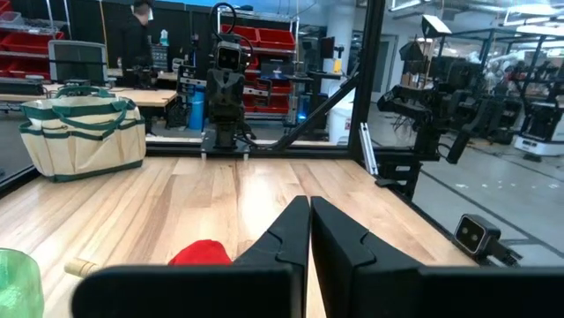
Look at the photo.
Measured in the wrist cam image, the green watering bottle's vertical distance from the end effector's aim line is 12 centimeters down.
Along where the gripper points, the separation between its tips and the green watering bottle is 7 centimeters.
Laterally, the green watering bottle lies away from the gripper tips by 21 centimeters left.
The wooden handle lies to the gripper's left.
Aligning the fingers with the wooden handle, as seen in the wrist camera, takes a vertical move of 15 centimeters down.
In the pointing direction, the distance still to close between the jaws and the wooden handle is 14 centimeters.
